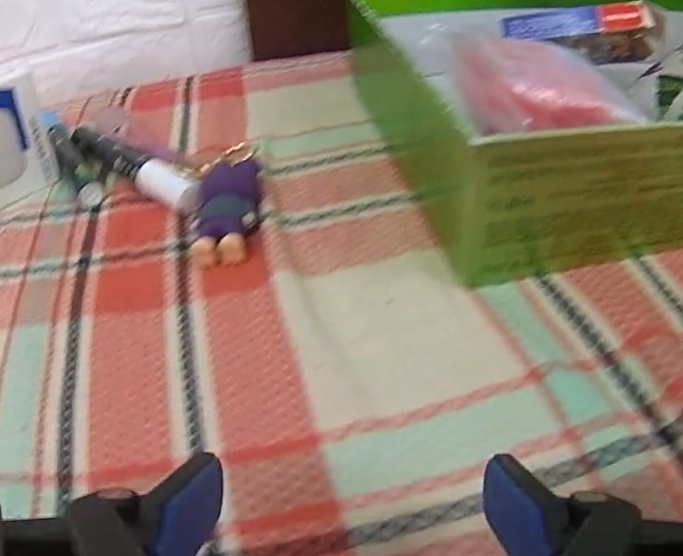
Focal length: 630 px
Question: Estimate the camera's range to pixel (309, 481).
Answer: 18.8 centimeters.

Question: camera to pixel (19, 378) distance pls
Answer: 22.8 centimeters.

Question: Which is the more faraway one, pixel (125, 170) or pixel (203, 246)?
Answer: Pixel (125, 170).

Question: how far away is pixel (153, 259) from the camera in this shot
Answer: 28.0 centimeters.

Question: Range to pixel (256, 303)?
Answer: 25.2 centimeters.

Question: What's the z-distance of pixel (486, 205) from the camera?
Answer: 22.3 centimeters.

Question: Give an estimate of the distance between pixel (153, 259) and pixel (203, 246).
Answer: 2.9 centimeters.

